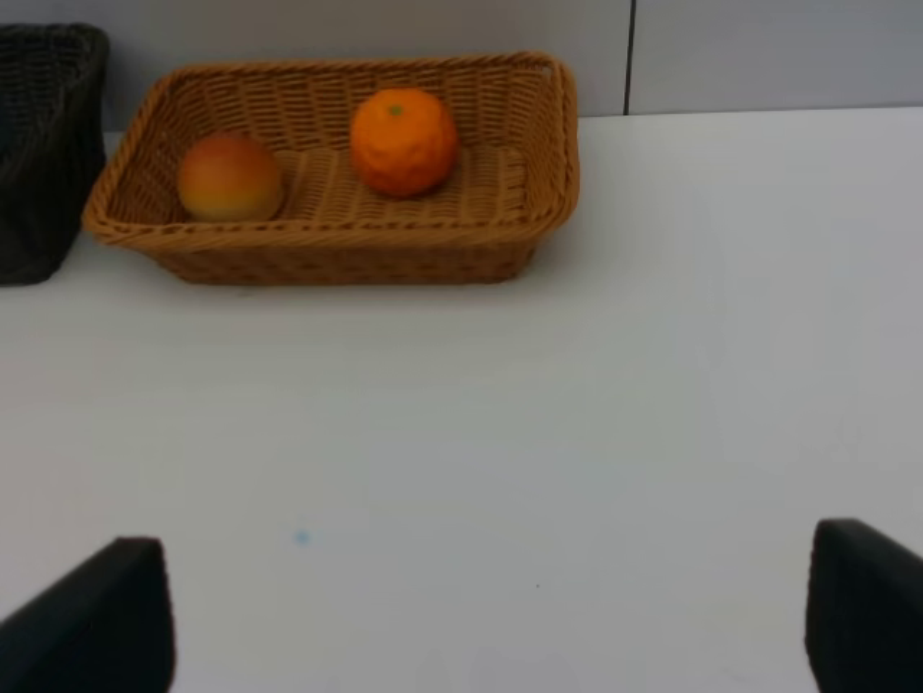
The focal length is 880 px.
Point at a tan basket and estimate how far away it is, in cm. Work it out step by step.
Position in the image: (476, 230)
Opposite edges: (97, 183), (577, 164)
Size in the image = sqrt((577 - 97)^2 + (183 - 164)^2) = 480 px
Real size: about 28.6 cm
Distance = focal length * real size / size in the image = 880 * 28.6 / 480 = 52.4 cm
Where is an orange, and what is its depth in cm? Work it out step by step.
Position in the image: (401, 137)
Opposite edges: (404, 88), (404, 195)
Size in the image = 195 - 88 = 107 px
Real size: about 6.8 cm
Distance = focal length * real size / size in the image = 880 * 6.8 / 107 = 55.9 cm
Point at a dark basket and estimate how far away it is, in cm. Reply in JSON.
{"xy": [52, 65], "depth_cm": 60.2}
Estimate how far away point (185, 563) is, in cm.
43.3
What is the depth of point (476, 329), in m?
0.53
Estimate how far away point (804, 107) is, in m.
0.65
